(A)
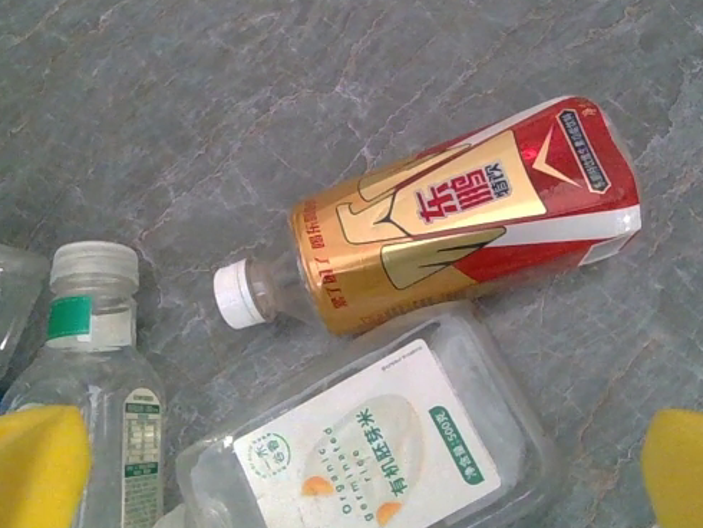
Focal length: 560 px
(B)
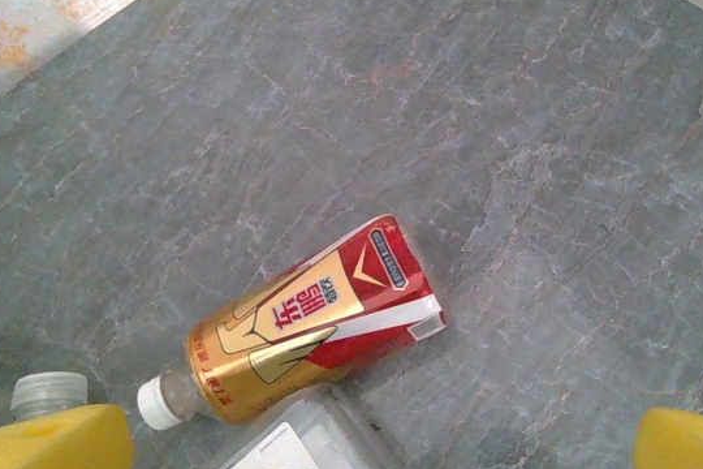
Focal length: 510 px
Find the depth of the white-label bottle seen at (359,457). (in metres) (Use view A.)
approx. 0.212 m
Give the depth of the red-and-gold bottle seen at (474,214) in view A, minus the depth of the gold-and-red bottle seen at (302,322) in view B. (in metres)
-0.046 m
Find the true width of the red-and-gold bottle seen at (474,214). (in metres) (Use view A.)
approx. 0.061 m
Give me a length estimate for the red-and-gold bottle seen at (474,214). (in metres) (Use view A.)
approx. 0.180 m
